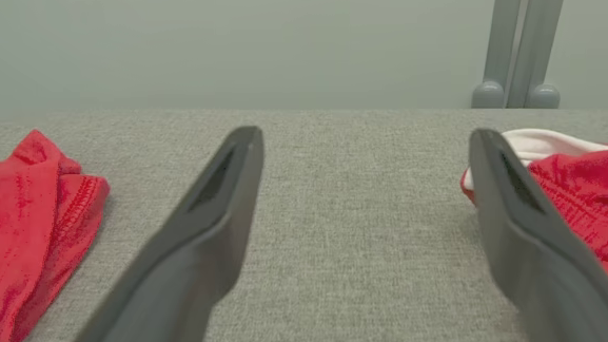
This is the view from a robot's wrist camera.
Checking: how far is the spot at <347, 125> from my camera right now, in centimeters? roughly 32.3 cm
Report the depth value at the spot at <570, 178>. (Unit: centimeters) roughly 18.9 cm
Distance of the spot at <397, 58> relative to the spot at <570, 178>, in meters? roughly 0.447 m
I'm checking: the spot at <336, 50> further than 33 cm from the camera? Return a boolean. true
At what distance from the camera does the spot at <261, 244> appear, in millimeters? roughly 233 mm
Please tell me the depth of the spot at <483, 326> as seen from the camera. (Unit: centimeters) roughly 19.1 cm
